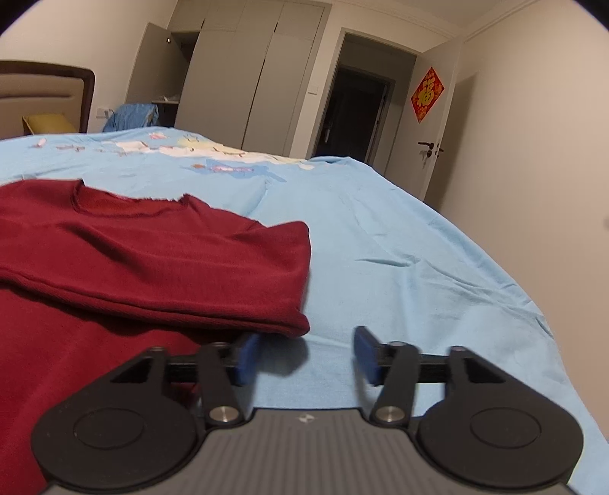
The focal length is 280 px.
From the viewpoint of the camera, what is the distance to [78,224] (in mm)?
197

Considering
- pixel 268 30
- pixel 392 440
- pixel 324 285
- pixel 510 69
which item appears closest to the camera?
pixel 392 440

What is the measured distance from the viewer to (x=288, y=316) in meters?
0.15

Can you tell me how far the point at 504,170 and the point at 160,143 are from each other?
2.00 metres

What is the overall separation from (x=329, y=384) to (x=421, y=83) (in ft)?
9.01

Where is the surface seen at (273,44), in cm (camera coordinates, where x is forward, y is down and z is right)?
(215.5, -216.1, -32.4)

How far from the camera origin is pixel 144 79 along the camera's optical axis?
84.70 inches

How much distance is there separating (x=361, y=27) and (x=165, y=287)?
3095mm

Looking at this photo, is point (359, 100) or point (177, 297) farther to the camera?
point (359, 100)

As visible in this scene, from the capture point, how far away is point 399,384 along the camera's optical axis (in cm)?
7.0

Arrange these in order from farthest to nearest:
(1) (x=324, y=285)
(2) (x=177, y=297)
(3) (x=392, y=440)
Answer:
1. (1) (x=324, y=285)
2. (2) (x=177, y=297)
3. (3) (x=392, y=440)

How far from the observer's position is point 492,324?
0.770 feet

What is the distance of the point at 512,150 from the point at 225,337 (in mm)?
1966

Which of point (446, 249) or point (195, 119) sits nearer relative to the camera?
point (446, 249)

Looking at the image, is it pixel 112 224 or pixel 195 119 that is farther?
pixel 195 119

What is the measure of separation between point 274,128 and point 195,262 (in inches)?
105.06

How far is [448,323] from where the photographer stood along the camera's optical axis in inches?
8.96

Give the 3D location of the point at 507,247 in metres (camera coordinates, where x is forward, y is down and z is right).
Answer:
(1.349, -0.097, 1.172)

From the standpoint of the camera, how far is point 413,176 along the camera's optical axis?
2.09 m

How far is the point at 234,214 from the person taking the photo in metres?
0.32

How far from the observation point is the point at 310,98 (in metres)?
2.39

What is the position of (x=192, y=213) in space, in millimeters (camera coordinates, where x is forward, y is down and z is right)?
(304, -58, -131)

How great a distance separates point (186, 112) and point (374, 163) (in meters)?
2.59
